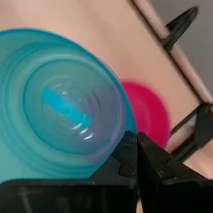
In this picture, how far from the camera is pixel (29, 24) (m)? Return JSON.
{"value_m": 0.246}
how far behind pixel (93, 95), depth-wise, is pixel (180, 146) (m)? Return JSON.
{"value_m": 0.206}
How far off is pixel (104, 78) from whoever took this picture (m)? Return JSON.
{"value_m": 0.129}
